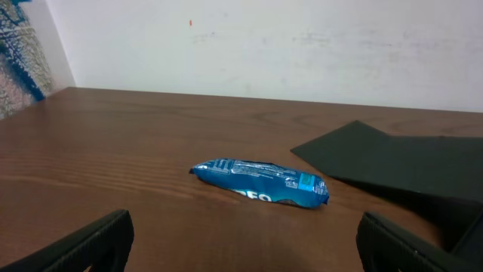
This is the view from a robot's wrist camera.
<question>From the tips of the fingers, how far forward along the approach axis is the dark blue packet at pixel (269, 182)?
[A] 18.4 cm [B] 12.9 cm</question>
<answer>A</answer>
<question>What left-right shift would put the TCP in line with the dark blue packet at pixel (269, 182)?
[A] left by 3.3 cm [B] right by 3.3 cm</question>
<answer>B</answer>
